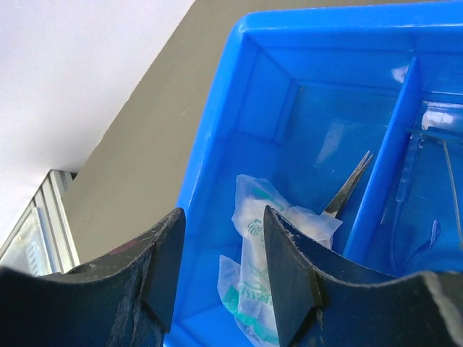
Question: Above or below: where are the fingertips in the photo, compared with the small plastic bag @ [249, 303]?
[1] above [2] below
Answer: 1

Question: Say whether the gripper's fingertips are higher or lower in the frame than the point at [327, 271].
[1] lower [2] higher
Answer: 2

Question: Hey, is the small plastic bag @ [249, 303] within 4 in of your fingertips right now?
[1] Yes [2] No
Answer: 1

